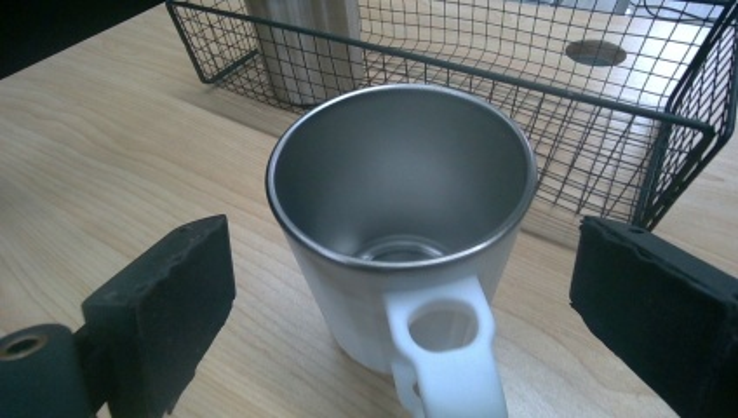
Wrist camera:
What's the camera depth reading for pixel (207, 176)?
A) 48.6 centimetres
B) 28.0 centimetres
B
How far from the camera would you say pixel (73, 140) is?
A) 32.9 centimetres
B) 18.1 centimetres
A
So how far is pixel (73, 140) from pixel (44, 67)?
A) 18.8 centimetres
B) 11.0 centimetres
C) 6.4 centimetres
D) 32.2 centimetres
A
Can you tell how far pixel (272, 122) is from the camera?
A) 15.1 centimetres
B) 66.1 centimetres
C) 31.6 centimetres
C
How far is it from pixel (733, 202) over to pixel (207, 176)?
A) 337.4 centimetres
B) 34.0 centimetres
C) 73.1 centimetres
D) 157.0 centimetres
B
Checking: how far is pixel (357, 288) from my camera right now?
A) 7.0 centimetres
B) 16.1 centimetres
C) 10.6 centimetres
C
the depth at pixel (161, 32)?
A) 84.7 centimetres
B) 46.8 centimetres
B
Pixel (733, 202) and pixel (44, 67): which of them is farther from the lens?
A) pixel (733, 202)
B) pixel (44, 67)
B
